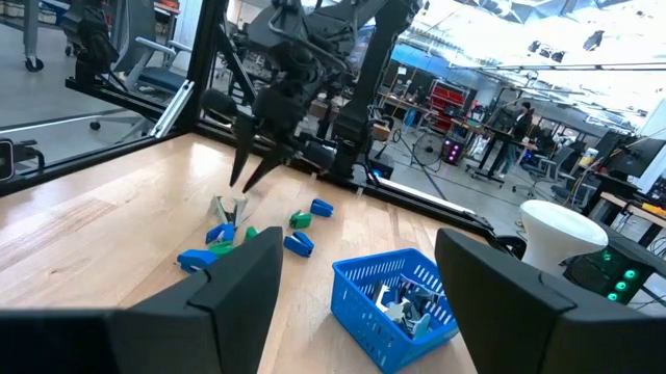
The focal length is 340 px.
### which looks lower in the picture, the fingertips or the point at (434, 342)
The point at (434, 342).

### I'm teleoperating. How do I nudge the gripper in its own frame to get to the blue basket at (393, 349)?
4.4 centimeters to the right, 18.2 centimeters down, 13.1 centimeters forward.

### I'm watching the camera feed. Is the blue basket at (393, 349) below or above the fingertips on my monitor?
Below.

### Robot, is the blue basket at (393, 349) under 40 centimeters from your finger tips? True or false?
True.

